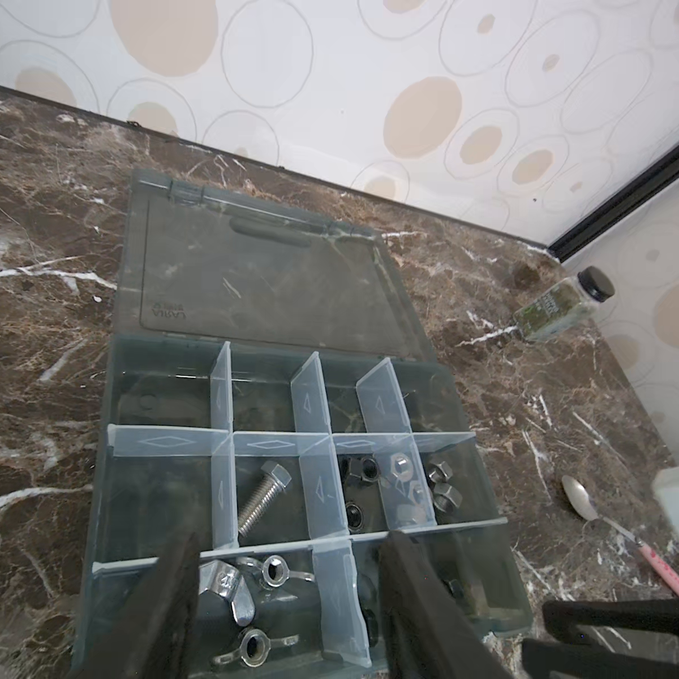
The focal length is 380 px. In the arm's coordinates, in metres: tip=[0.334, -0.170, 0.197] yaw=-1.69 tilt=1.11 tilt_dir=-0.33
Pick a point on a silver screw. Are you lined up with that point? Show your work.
Silver screw: at (275, 482)
Spot straight below the gripper: (165, 597)
Error right in the picture ~ 0.063 m
Error up in the picture ~ 0.065 m
Picture right, in the arm's axes = (cos(yaw), sin(yaw)) = (cos(-1.69), sin(-1.69)) = (-0.119, -0.993)
Picture up, in the arm's axes = (-sin(yaw), cos(yaw)) = (0.993, -0.119)
Move = error right * picture right + error up * picture up = 0.063 * (-0.119, -0.993) + 0.065 * (0.993, -0.119) = (0.057, -0.070) m
Goal = tip + move = (0.334, -0.170) + (0.057, -0.070) = (0.391, -0.240) m
Distance to move = sqrt(0.057**2 + (-0.070)**2) = 0.090 m
Lined up (within 0.02 m)? 0.090 >= 0.02, so no
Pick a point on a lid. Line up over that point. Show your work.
Lid: at (237, 267)
Spot straight below the gripper: (165, 597)
Error right in the picture ~ 0.026 m
Error up in the picture ~ 0.266 m
Picture right, in the arm's axes = (cos(yaw), sin(yaw)) = (cos(-1.69), sin(-1.69)) = (-0.119, -0.993)
Picture up, in the arm's axes = (-sin(yaw), cos(yaw)) = (0.993, -0.119)
Move = error right * picture right + error up * picture up = 0.026 * (-0.119, -0.993) + 0.266 * (0.993, -0.119) = (0.261, -0.057) m
Goal = tip + move = (0.334, -0.170) + (0.261, -0.057) = (0.595, -0.227) m
Distance to move = sqrt(0.261**2 + (-0.057)**2) = 0.267 m
Already lined up (within 0.02 m)? 0.267 >= 0.02, so no
